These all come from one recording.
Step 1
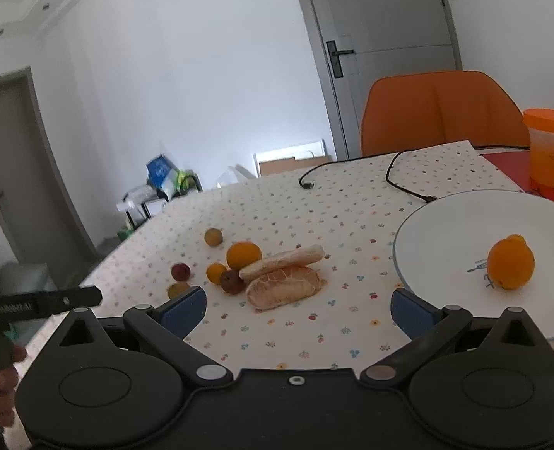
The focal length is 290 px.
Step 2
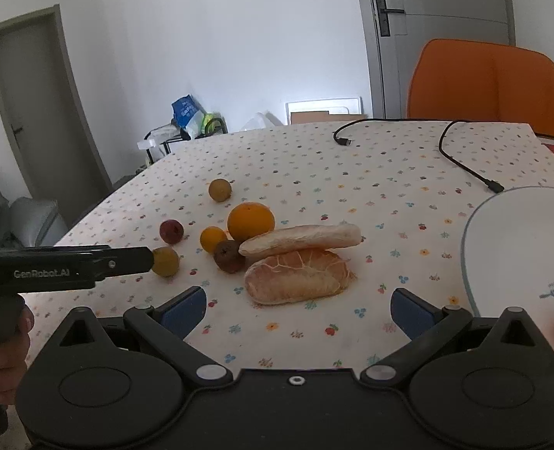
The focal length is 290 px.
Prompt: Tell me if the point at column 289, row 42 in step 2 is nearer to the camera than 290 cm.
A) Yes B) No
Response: A

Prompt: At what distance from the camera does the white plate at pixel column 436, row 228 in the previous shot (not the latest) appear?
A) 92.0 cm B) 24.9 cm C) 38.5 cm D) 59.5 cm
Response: B

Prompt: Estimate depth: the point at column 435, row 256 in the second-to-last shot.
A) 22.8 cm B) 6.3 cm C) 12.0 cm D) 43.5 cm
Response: A

